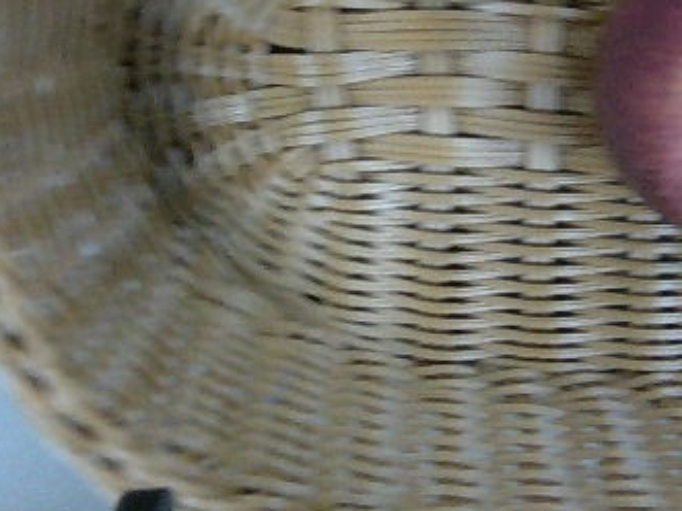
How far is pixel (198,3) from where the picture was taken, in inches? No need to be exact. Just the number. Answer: 10
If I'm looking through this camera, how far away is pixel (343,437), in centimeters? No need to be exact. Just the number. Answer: 26
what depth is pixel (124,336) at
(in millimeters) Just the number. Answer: 245
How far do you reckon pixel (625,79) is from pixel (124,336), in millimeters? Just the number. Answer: 137
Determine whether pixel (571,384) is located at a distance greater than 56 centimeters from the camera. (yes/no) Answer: no
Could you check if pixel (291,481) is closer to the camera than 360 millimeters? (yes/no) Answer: yes
